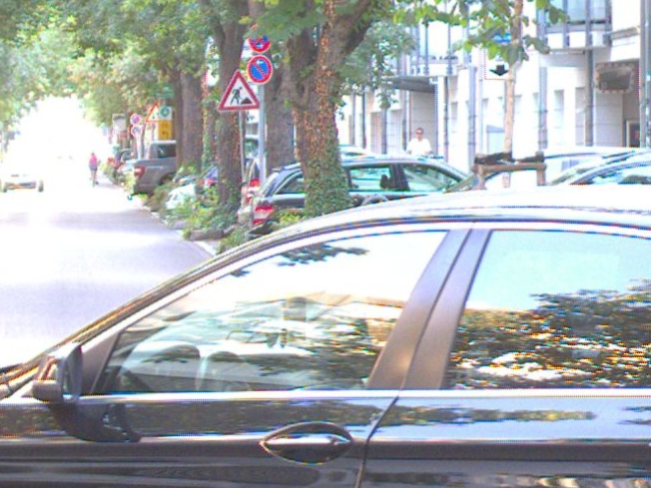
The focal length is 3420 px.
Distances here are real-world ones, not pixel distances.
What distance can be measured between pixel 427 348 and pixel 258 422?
1.52 ft

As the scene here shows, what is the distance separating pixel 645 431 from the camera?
7690 mm

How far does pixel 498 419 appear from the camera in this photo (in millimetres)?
7856

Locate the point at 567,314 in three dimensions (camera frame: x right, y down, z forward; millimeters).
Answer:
(586, 170, 8270)

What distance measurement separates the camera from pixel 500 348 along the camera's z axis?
7.87m

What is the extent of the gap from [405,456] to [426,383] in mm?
201

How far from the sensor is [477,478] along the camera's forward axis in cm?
774

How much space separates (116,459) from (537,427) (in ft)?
3.51

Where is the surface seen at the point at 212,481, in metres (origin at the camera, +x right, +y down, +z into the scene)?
(-0.27, 0.56, 8.08)

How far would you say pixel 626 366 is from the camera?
9302 mm

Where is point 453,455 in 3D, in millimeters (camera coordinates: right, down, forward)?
(294, 482, 7837)

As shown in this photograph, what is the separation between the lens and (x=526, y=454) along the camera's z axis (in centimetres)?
772

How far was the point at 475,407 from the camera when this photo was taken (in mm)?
7947

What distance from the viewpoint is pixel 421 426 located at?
26.2 ft

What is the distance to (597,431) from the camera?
7703mm
